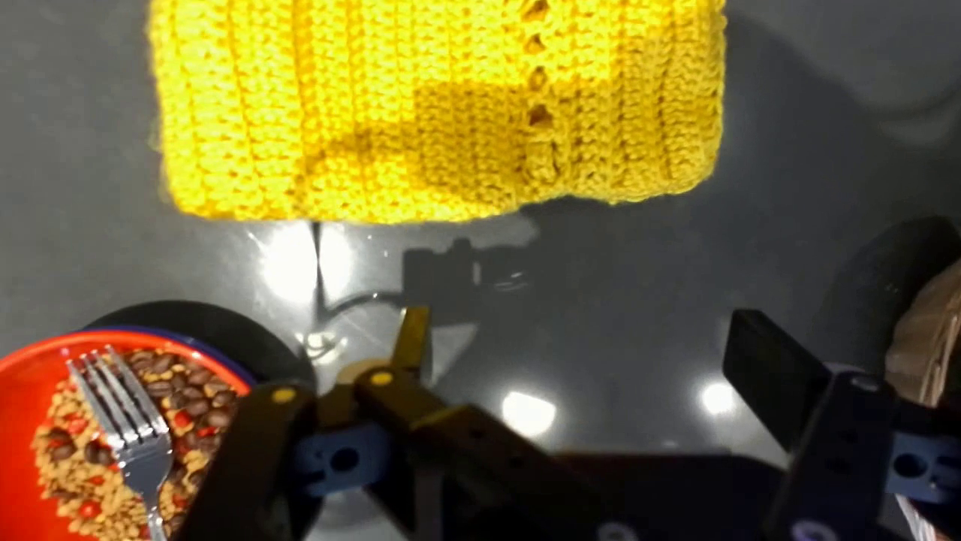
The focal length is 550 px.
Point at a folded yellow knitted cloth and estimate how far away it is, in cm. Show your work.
Pixel: (435, 113)
Opposite edges: (159, 112), (722, 112)
Size in pixels = 722 - 159 = 563 px
Actual size: about 26.5 cm
Distance = focal length * actual size / size in pixels = 550 * 26.5 / 563 = 25.9 cm
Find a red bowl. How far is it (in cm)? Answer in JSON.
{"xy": [22, 421], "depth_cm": 24.8}
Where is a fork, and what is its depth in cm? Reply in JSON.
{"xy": [143, 459], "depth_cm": 25.5}
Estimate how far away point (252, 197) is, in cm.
24.8
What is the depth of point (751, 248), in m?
0.314
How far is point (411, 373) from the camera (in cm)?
12.4
